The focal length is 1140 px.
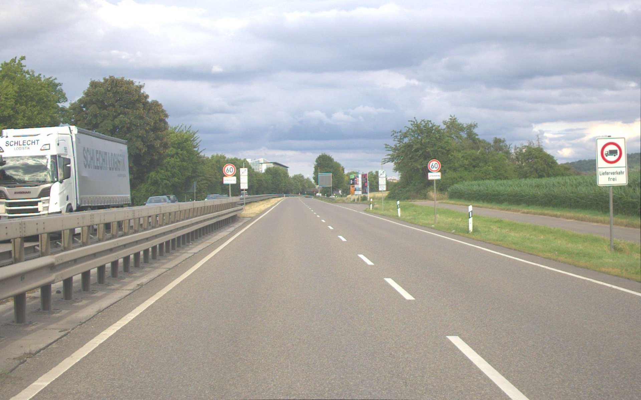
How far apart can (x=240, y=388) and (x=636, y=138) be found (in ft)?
75.9

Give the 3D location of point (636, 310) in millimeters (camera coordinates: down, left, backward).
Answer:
(1463, -4097, -14721)

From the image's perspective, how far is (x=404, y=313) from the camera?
14.0m

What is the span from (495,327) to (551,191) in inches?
2242

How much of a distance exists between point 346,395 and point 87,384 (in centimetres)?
205

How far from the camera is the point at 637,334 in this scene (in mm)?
12234

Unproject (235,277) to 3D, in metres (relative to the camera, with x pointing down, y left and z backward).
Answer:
(1.39, 1.42, -19.67)

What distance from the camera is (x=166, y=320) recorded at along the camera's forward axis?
43.0 ft

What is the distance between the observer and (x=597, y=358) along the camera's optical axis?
34.2 feet

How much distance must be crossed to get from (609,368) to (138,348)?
4308 millimetres

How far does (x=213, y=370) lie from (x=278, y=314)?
4.19m

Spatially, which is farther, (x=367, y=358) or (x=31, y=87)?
(x=31, y=87)

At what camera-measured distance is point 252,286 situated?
17.6 m

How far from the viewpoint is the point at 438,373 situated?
943 centimetres

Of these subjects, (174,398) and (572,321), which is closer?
(174,398)

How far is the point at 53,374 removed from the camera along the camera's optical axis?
9.17m

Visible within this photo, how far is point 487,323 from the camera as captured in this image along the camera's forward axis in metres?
13.2

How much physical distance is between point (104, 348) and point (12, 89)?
198 feet

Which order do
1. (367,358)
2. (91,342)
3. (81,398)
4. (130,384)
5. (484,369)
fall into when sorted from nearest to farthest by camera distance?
(81,398)
(130,384)
(484,369)
(367,358)
(91,342)

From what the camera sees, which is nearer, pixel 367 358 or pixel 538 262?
pixel 367 358

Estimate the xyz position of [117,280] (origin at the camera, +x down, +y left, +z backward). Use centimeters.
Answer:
(136, 325, -1850)

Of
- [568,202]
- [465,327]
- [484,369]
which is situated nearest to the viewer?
[484,369]

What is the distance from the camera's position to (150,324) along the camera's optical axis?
41.6ft
